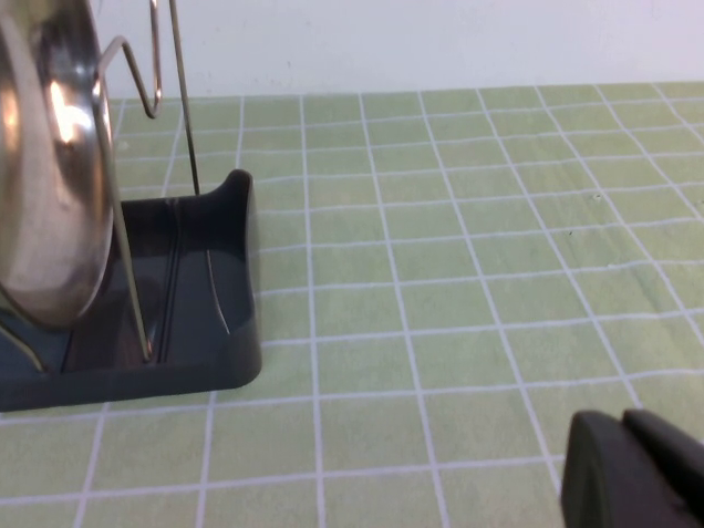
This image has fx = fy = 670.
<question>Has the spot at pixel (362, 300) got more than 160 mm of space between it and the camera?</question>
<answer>yes</answer>
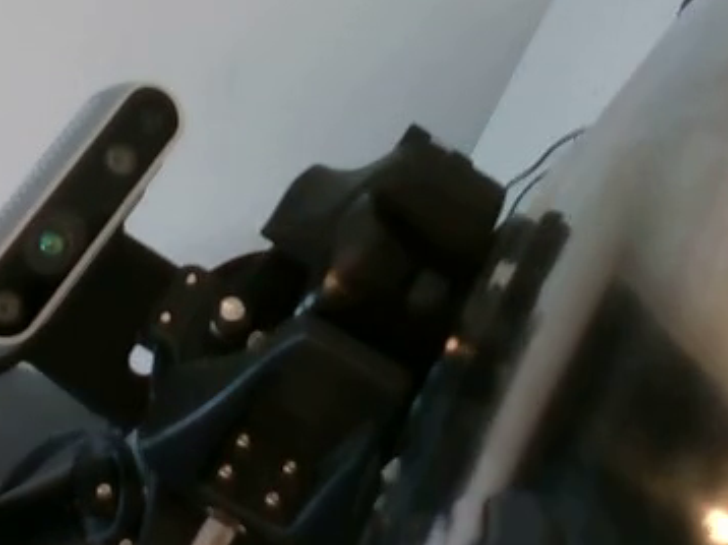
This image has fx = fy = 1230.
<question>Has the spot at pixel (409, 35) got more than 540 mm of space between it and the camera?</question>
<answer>yes</answer>
